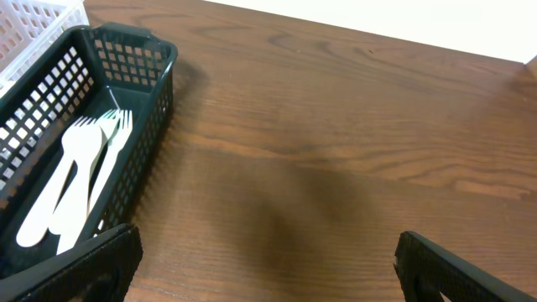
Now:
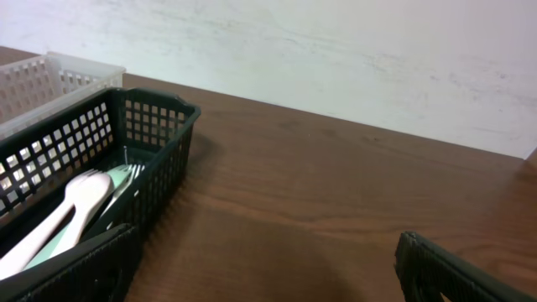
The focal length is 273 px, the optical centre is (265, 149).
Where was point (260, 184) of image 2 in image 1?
[247, 117]
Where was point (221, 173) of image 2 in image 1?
[208, 107]
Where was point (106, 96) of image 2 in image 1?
[73, 37]
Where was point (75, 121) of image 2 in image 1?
[48, 76]
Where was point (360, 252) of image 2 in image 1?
[336, 180]
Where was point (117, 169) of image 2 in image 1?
[106, 117]
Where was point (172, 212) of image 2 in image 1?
[165, 155]
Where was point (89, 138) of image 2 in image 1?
[68, 88]
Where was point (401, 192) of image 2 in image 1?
[385, 115]
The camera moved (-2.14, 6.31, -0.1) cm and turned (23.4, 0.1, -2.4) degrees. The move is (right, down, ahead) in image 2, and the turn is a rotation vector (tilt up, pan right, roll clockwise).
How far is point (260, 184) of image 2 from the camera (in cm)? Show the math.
Same point in image 1: (247, 117)
Lens distortion: small
Corrected for the turn = (247, 117) rotated by (-23.4, -0.1, 2.4) degrees = (245, 230)
Shift in y = 230 − 184 = 46 px
Pixels from centre = 230 − 149 = 81 px
Depth = (focal length × move down − pixels from centre × move ahead) ÷ shift = (273 × 6.31 − 81 × (-0.1)) ÷ 46 = (1722.63 − (-8.1)) ÷ 46 = 1730.73 ÷ 46 = 37.6 cm
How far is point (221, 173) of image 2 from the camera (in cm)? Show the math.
Same point in image 1: (208, 107)
Lens distortion: small
Corrected for the turn = (208, 107) rotated by (-23.4, -0.1, 2.4) degrees = (206, 218)
Shift in y = 218 − 173 = 45 px
Pixels from centre = 218 − 149 = 69 px
Depth = (focal length × move down − pixels from centre × move ahead) ÷ shift = (273 × 6.31 − 69 × (-0.1)) ÷ 45 = (1722.63 − (-6.9)) ÷ 45 = 1729.53 ÷ 45 = 38.4 cm
